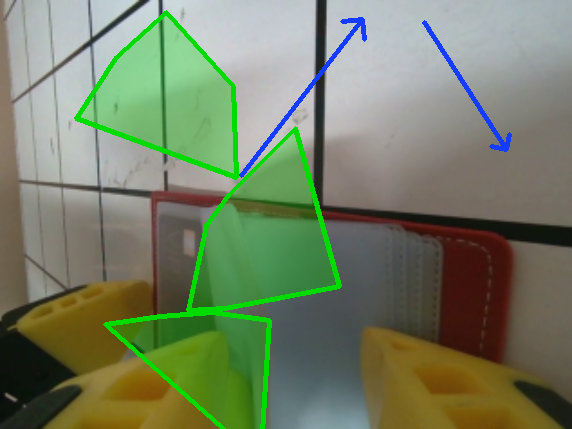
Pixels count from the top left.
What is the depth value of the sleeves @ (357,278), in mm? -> 98 mm or so.
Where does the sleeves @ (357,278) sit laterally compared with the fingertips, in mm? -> Around 18 mm right.
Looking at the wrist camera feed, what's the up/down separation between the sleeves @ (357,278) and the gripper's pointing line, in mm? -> The sleeves @ (357,278) is 13 mm up.
